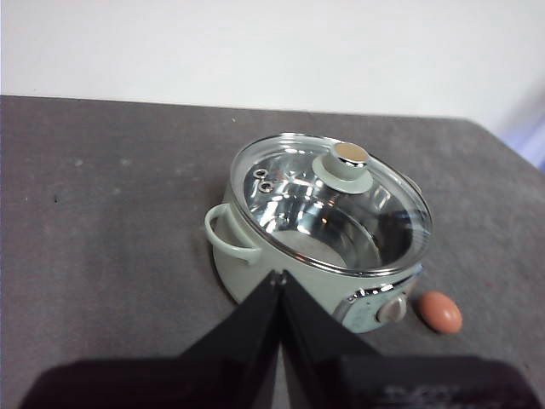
Input: Figure out whether the small brown-orange egg at 441,314 lies left or right of the hand.
Output: right
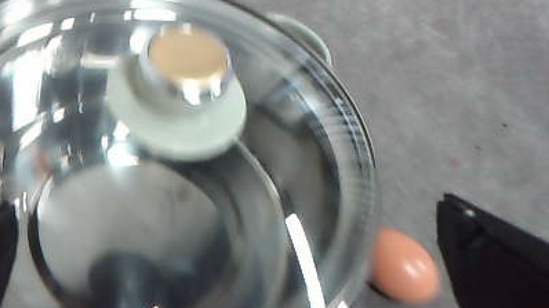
Input: Figure out whether the small brown-orange egg at 403,267 lies left or right of the hand.
Output: right
